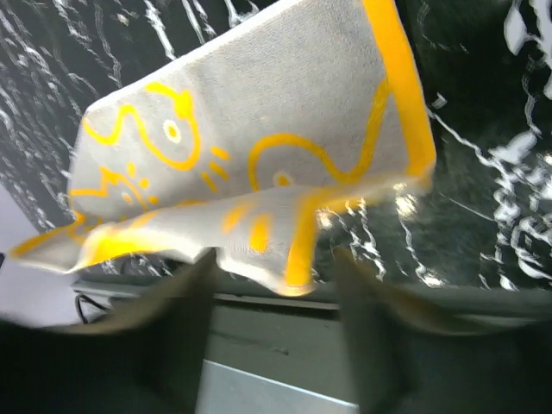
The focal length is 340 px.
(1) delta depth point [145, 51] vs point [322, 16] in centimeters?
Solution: 8.8 centimeters.
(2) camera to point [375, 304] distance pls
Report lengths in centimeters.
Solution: 8.8 centimeters.
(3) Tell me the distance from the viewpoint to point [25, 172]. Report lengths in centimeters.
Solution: 55.8 centimeters.
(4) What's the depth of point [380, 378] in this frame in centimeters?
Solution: 8.5 centimeters.
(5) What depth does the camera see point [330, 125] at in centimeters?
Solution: 20.8 centimeters.
